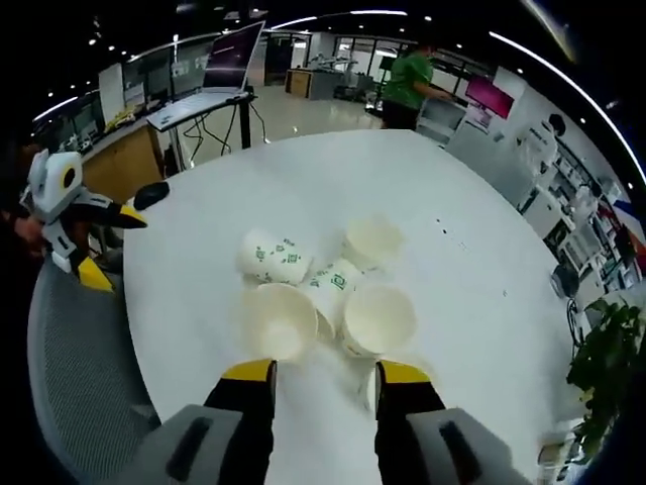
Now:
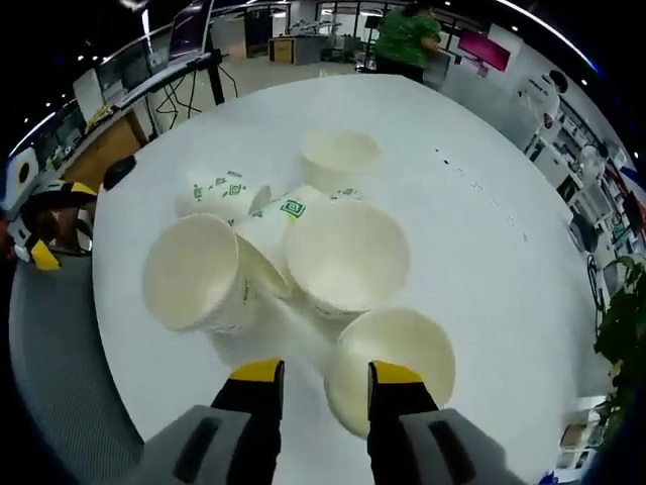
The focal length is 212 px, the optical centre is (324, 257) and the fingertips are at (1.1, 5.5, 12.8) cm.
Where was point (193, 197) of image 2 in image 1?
[255, 257]
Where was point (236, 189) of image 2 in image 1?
[293, 258]
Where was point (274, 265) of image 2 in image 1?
[331, 325]
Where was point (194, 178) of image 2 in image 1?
[256, 240]
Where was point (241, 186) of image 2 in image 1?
[297, 256]
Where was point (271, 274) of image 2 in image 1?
[324, 329]
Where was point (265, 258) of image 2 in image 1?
[327, 321]
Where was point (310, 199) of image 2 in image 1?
[349, 274]
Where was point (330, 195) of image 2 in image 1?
[361, 270]
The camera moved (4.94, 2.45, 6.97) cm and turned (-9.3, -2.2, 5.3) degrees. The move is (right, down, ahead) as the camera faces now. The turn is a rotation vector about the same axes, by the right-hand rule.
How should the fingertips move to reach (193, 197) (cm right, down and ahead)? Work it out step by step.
Same point in image 1: (255, 257)
Lens distortion: too large to triangulate
Depth by eye ≈ 16.3 cm
Right of the camera ≈ -12.2 cm
Down from the camera ≈ -5.6 cm
Offset = (right, down, depth) − fingertips = (-12.2, -5.6, 16.3) − (1.1, 5.5, 12.8) = (-13.3, -11.1, 3.5) cm
Is that point where the fingertips would close? no
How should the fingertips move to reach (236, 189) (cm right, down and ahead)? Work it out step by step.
Same point in image 1: (293, 258)
Lens distortion: too large to triangulate
Depth by eye ≈ 16.8 cm
Right of the camera ≈ -7.8 cm
Down from the camera ≈ -6.0 cm
Offset = (right, down, depth) − fingertips = (-7.8, -6.0, 16.8) − (1.1, 5.5, 12.8) = (-8.9, -11.5, 4.0) cm
Is that point where the fingertips would close? no
